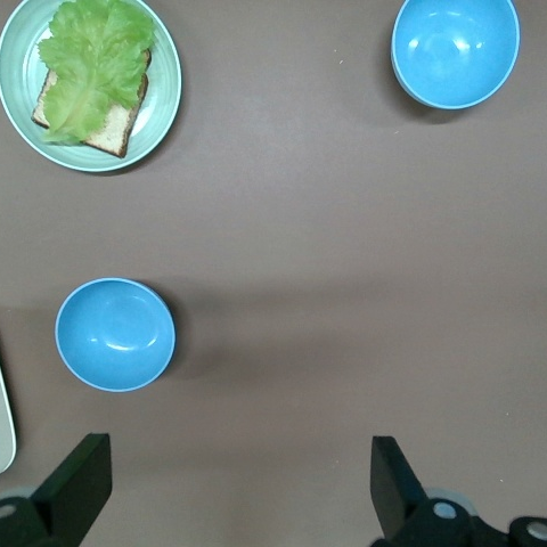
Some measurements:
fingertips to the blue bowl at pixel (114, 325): 41.7 cm
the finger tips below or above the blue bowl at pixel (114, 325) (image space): below
